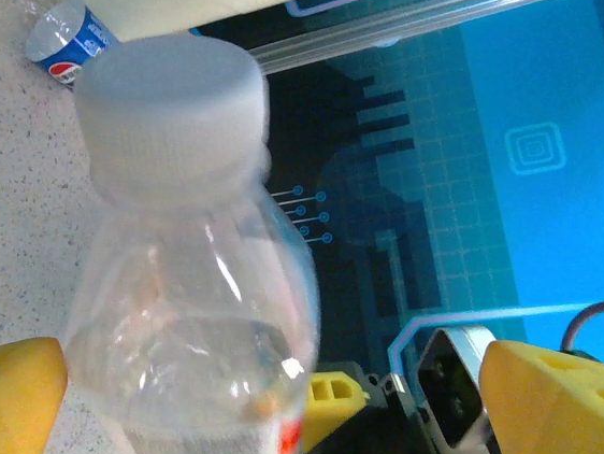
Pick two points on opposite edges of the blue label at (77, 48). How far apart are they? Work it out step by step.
Actual size ≈ 5.2 cm
Edge pixels: (52, 75), (102, 24)
Apparent size = √((102 − 52)² + (75 − 24)²) = 71 px
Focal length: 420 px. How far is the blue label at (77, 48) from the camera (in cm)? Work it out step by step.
Distance from the camera = focal length × actual size / apparent size = 420 × 5.2 / 71 = 30.8 cm
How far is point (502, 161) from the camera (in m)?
0.656
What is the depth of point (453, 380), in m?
0.182
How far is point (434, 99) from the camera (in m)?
0.697
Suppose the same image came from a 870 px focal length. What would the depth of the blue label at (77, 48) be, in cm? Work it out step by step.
Distance from the camera = focal length × actual size / apparent size = 870 × 5.2 / 71 = 63.7 cm
